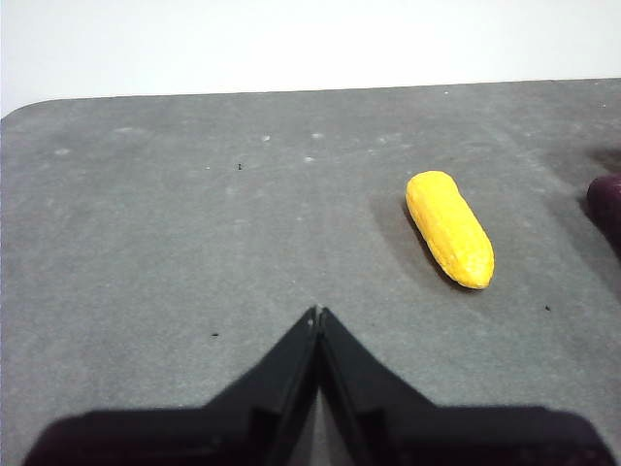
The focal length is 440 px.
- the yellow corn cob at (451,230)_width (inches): 1.6
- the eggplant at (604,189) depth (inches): 14.4
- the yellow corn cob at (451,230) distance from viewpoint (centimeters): 31.2
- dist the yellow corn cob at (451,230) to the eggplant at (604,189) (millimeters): 157
